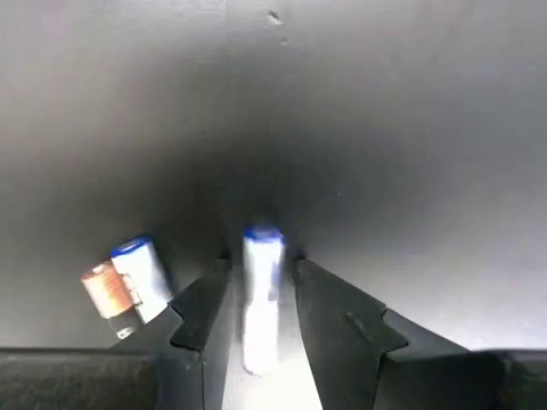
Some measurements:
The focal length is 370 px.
The distance from the gripper fingertips to the pale battery at x=260, y=298 is what in cm?
Answer: 0.8 cm
